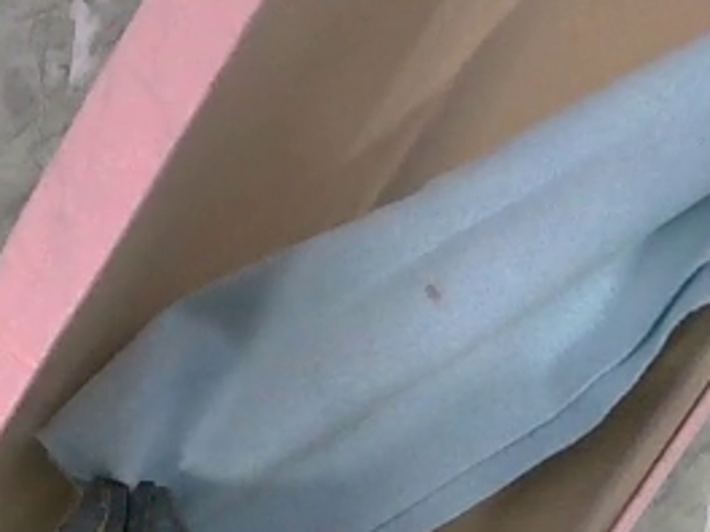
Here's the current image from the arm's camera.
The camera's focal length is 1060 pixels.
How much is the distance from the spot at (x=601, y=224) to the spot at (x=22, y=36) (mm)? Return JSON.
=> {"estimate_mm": 92}
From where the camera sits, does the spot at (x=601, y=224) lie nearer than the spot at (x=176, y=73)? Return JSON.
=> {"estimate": false}
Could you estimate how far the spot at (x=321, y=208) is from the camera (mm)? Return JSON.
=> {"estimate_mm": 168}
